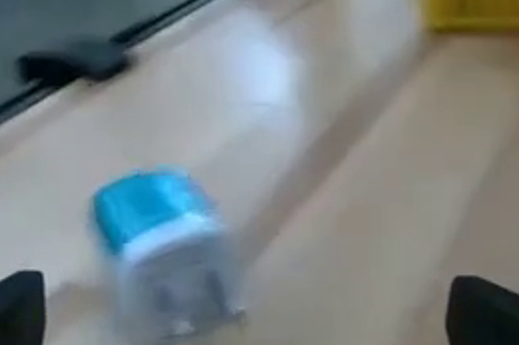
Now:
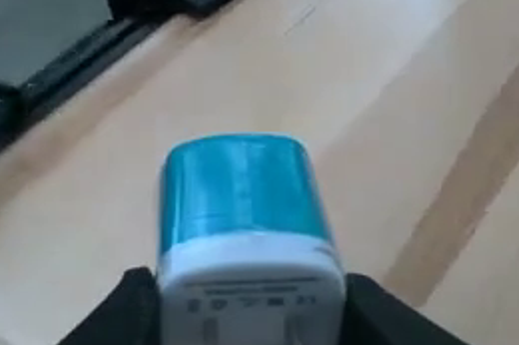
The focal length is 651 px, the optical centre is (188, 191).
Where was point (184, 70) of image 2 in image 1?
[80, 119]
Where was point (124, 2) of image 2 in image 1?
[35, 66]
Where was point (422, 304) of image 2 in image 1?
[255, 261]
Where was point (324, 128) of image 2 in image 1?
[188, 159]
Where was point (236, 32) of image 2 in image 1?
[124, 95]
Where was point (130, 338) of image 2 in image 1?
on the gripper
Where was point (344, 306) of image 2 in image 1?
on the gripper
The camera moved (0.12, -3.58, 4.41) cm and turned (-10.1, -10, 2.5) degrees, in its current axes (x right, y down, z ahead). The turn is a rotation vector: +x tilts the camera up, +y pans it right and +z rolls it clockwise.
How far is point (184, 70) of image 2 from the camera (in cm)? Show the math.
Match in image 1: (80, 119)
Lens distortion: small
Without the rotation = (80, 119) rotated by (10.1, 10, -2.5) degrees = (187, 3)
Parallax in y = 3 - 70 = -67 px
Pixels from centre = 3 - 191 = -188 px
Depth = (focal length * move down - pixels from centre * move ahead) / parallax = (651 * (-3.58) - (-188) * 4.41) / (-67) = (-2330.58 - (-829.08)) / (-67) = -1501.5 / (-67) = 22.4 cm
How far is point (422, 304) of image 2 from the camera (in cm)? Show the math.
Match in image 1: (255, 261)
Lens distortion: small
Without the rotation = (255, 261) rotated by (10.1, 10, -2.5) degrees = (374, 140)
Parallax in y = 140 - 304 = -164 px
Pixels from centre = 140 - 191 = -51 px
Depth = (focal length * move down - pixels from centre * move ahead) / parallax = (651 * (-3.58) - (-51) * 4.41) / (-164) = (-2330.58 - (-224.91)) / (-164) = -2105.67 / (-164) = 12.8 cm
